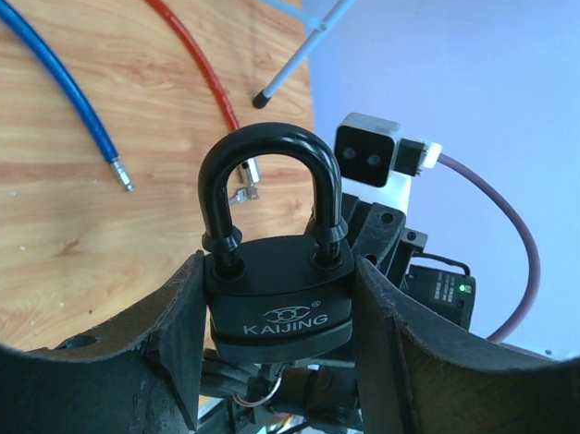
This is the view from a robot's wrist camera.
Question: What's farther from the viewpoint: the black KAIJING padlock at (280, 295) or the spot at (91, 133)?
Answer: The spot at (91, 133) is deeper.

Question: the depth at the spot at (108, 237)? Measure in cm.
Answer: Depth: 35.5 centimetres.

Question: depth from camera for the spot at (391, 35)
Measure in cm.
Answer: Approximately 73.0 centimetres.

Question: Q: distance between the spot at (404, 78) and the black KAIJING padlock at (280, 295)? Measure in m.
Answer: ~0.695 metres

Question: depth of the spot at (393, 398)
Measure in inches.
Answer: About 3.6 inches.

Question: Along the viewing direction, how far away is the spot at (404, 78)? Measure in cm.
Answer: Estimated at 72.7 centimetres.

